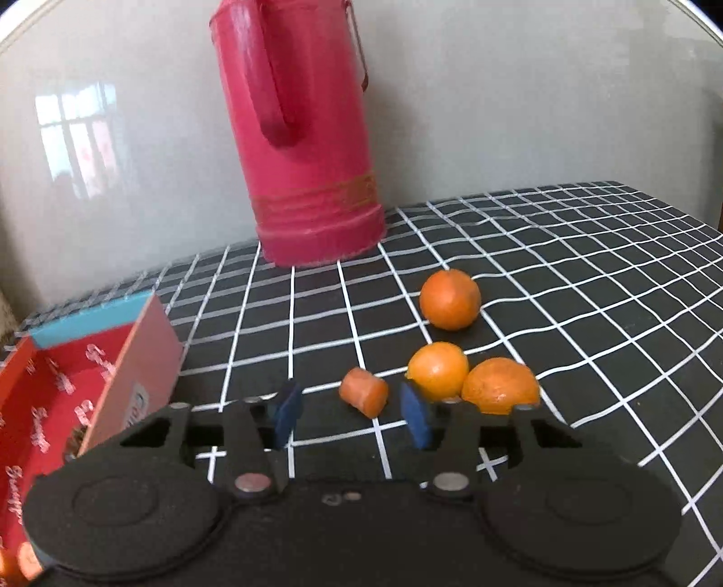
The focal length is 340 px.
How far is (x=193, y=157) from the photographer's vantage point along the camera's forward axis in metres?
0.385

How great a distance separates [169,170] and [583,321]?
498 millimetres

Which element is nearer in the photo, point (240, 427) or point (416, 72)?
point (240, 427)

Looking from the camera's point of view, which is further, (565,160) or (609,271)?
(565,160)

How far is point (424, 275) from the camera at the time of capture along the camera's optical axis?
11.21 inches

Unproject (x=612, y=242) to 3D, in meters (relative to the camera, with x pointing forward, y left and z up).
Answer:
(0.286, -0.281, 0.071)

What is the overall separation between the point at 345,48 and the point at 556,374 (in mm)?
320

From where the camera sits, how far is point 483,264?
11.26 inches

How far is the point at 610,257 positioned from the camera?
26.2 centimetres

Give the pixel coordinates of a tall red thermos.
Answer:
[298, 136]

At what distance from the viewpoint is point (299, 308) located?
27.4 cm

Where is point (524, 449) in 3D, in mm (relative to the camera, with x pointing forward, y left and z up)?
(68, -40, -34)

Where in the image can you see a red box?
(54,398)

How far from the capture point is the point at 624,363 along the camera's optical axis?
16.1 centimetres

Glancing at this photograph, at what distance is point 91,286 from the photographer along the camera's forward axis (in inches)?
17.27

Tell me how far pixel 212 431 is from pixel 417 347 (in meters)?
0.149

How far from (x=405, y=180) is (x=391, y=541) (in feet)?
1.512

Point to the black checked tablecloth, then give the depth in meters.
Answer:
(588, 280), 0.239 meters

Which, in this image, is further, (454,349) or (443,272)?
(443,272)

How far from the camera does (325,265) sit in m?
0.332
